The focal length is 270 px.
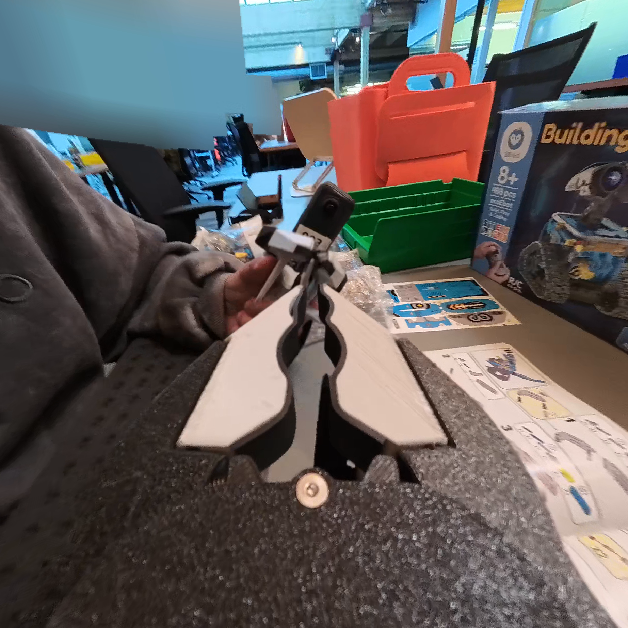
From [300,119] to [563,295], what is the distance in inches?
42.31

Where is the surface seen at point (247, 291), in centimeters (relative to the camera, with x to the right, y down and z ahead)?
(-6.8, -2.3, 28.5)

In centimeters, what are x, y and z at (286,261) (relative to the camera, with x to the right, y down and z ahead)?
(-2.0, -3.8, 19.8)

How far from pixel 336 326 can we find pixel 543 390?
26.8 centimetres

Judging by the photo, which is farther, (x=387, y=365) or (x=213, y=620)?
(x=387, y=365)

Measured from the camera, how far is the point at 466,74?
56.0 centimetres

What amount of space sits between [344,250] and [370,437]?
511mm

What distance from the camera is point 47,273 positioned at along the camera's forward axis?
25.5 cm

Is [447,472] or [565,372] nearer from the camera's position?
[447,472]

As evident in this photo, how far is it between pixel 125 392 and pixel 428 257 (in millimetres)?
485

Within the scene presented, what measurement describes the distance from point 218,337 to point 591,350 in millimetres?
424

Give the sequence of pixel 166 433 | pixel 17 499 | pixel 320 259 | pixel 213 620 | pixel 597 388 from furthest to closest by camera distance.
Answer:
pixel 597 388
pixel 17 499
pixel 320 259
pixel 166 433
pixel 213 620

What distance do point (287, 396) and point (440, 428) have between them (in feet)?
0.13

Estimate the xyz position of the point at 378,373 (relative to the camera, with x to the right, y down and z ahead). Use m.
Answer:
(0.019, 0.018, 0.081)

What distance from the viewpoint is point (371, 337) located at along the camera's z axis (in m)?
0.10

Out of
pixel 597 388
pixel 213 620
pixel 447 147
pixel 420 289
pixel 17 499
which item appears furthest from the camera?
pixel 447 147

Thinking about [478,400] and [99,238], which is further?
[99,238]

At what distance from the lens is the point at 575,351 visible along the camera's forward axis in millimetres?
305

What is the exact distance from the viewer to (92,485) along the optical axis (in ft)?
0.64

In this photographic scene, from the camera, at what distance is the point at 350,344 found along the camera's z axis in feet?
0.30

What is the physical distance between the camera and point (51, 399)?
26.2 cm

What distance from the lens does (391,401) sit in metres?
0.07

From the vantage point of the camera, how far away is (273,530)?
46 millimetres
